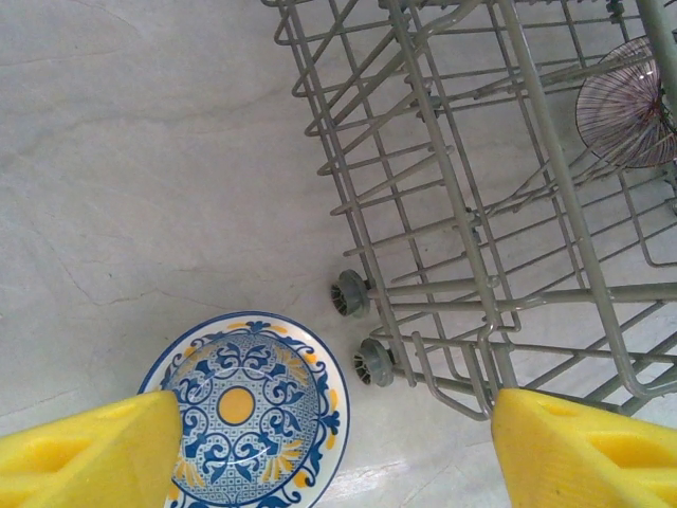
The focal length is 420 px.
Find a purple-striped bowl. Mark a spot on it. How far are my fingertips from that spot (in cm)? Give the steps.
Where the fingertips would meet: at (336, 412), depth ≈ 9.3 cm
Purple-striped bowl: at (629, 106), depth ≈ 39.9 cm
Ahead = object depth - fingertip depth = 39.9 - 9.3 = 30.6 cm
Right of the fingertips ≈ 28.8 cm
Down from the fingertips ≈ -18.0 cm
Straight-line distance = √(ahead² + right² + down²) = √(30.6² + 28.8² + (-18.0)²) = 45.7 cm
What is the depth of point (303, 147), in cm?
32.3
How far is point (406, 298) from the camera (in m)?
0.338
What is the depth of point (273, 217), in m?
0.305
